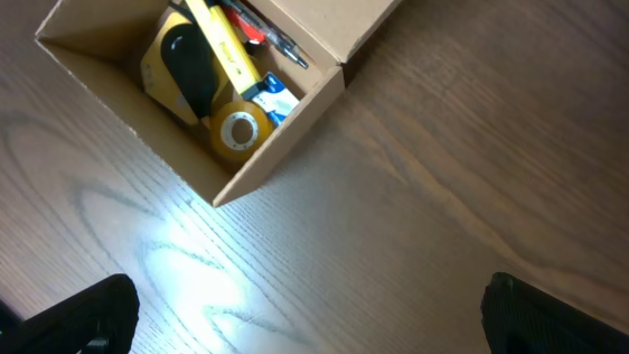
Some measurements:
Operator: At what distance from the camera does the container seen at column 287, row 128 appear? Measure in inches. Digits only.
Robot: 9.6
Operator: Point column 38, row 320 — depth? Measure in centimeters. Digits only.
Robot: 6.8
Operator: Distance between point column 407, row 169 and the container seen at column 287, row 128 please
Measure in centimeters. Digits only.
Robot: 14.3
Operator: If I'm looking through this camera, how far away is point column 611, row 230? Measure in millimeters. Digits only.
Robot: 322
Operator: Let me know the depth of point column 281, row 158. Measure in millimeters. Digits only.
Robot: 343
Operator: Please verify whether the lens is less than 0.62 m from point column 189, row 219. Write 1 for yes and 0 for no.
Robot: 1
